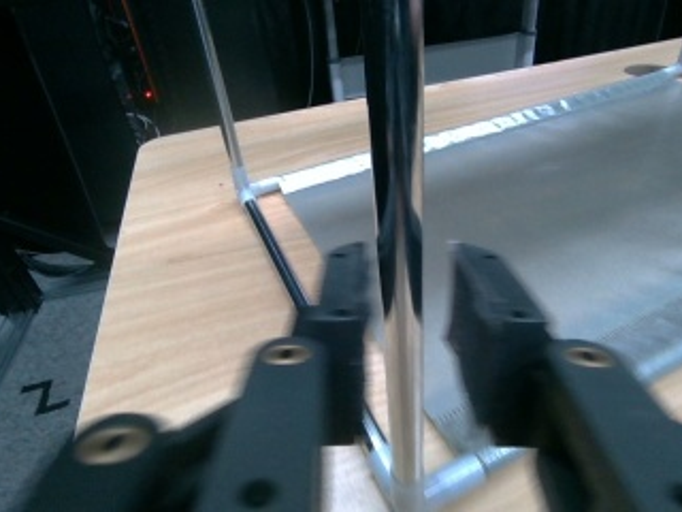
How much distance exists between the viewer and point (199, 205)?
363 mm

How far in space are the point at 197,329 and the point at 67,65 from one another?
1137 millimetres

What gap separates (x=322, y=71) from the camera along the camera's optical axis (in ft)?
5.473

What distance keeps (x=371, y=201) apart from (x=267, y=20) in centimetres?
155.5

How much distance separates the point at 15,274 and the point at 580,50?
233.4 centimetres

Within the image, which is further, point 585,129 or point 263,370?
point 585,129

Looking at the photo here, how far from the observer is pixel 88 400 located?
0.225m

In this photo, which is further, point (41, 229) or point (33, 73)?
point (41, 229)

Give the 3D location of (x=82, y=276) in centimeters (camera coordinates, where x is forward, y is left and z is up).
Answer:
(135.1, 73.4, -5.8)

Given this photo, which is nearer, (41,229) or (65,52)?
(65,52)

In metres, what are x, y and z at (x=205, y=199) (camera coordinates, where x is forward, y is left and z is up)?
(0.370, 0.106, 0.044)

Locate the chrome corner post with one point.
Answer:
(397, 161)

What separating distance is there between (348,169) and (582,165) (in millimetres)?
183

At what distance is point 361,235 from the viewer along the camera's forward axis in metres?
0.306

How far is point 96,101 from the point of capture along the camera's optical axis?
46.45 inches

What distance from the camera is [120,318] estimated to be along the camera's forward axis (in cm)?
26.8

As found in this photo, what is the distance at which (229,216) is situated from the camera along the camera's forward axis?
0.346m

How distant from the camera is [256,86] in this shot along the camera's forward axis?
1.468 metres
